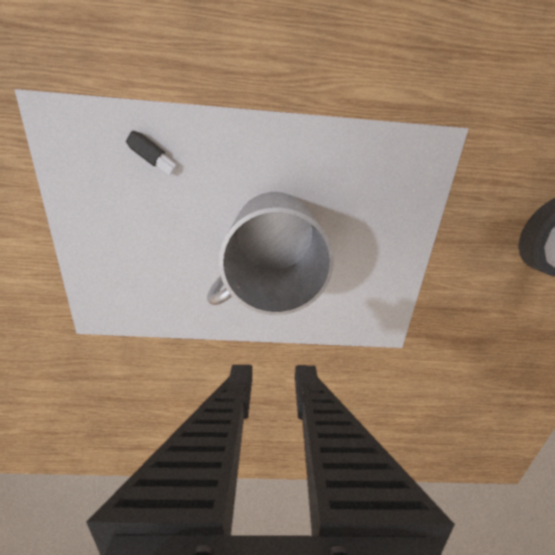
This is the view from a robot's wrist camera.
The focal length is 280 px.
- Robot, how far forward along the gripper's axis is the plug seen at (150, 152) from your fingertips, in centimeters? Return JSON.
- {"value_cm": 16.6}
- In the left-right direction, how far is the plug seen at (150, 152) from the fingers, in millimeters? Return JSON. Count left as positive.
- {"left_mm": 115}
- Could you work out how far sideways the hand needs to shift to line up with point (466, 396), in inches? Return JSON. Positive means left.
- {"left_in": -11.0}
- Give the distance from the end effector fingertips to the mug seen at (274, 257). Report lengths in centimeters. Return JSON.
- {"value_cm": 17.8}
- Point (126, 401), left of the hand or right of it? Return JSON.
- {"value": "left"}
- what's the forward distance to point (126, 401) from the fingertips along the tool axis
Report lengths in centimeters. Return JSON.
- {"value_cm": 18.2}
